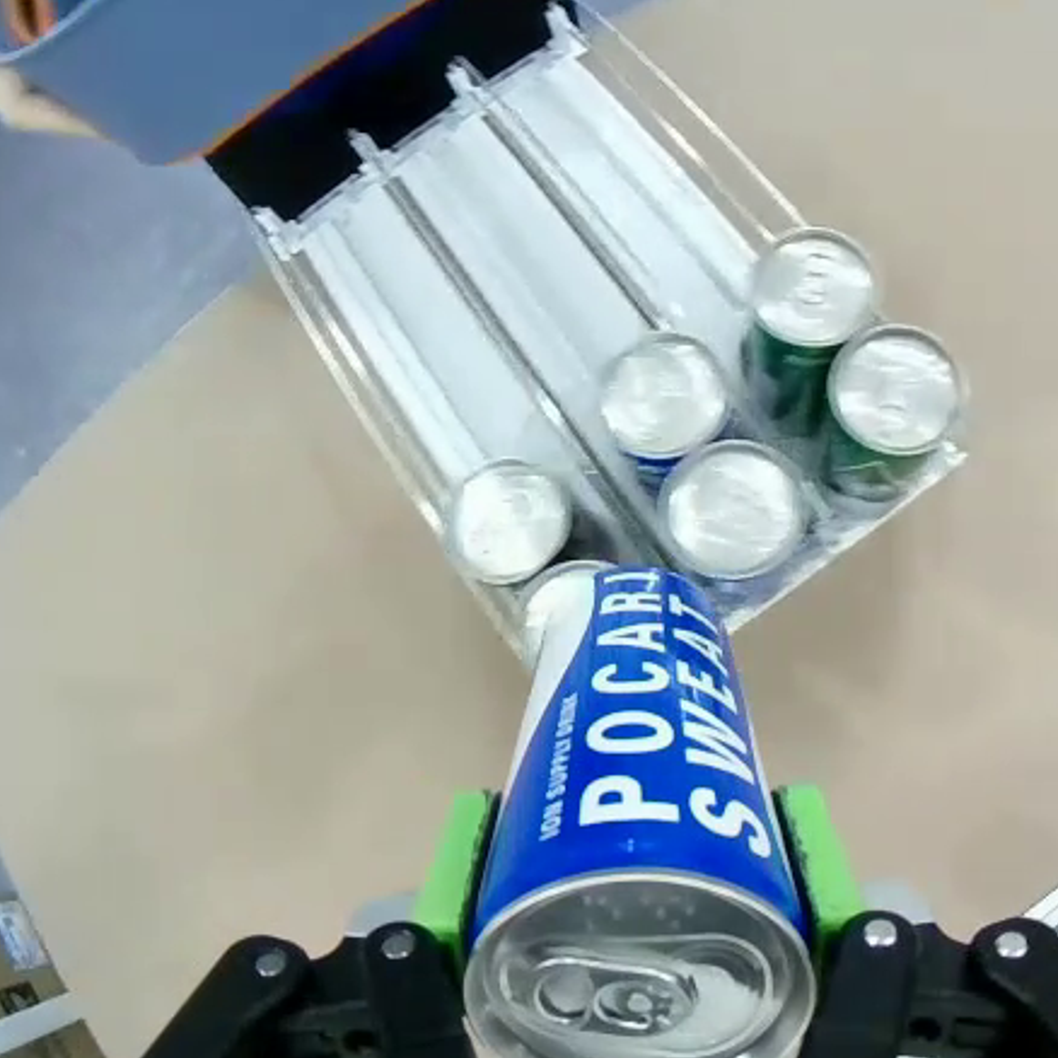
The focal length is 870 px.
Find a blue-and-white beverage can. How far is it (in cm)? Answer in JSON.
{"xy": [641, 974], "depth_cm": 10.7}
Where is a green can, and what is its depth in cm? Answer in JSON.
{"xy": [812, 286], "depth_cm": 32.5}
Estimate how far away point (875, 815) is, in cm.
43.1
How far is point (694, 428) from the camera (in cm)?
32.2
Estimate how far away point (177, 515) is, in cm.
50.6
